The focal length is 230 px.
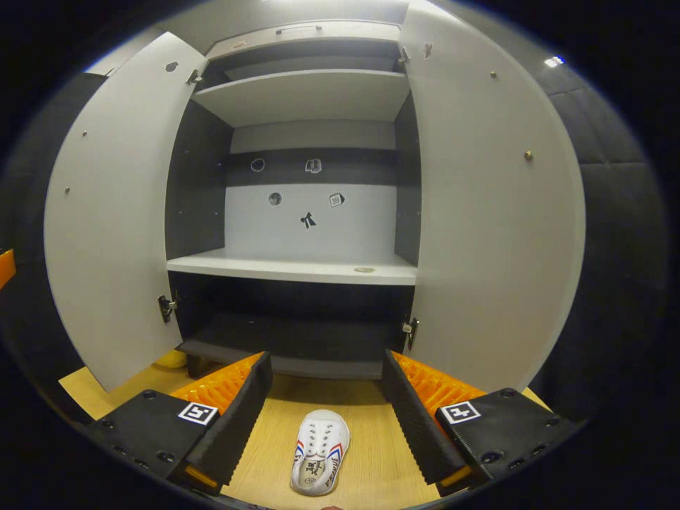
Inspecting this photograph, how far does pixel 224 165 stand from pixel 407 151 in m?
0.497

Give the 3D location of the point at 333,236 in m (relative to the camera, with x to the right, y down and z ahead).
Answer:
(-0.018, -0.055, 0.610)

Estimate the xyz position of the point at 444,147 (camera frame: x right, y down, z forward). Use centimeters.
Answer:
(13.6, -15.6, 23.8)

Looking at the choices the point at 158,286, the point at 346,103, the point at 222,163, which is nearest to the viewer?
the point at 158,286

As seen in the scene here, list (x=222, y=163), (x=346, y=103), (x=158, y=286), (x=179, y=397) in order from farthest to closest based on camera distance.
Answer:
(x=222, y=163) > (x=346, y=103) > (x=158, y=286) > (x=179, y=397)

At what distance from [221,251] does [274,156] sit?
33.6cm

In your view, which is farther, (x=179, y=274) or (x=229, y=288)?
(x=229, y=288)

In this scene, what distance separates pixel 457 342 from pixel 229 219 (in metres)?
0.638

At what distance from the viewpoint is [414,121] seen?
1.190 feet

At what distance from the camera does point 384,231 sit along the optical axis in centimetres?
60.7

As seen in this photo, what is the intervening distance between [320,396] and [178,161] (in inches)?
25.39

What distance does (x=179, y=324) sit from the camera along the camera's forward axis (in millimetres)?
367

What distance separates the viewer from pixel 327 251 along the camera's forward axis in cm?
61.6

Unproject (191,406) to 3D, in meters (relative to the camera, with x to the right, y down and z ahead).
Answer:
(-0.060, 0.071, 0.057)

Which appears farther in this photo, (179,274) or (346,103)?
(346,103)

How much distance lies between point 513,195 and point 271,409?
0.524 m

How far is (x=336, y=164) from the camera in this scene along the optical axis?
0.577 m

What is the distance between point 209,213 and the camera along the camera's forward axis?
51.1cm

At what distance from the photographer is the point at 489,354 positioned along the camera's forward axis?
0.146 meters

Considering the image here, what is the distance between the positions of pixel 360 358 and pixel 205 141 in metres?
0.663

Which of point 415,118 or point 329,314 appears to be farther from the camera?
point 329,314

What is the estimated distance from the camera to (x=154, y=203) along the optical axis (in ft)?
0.975

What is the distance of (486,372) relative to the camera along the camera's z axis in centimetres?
14.1
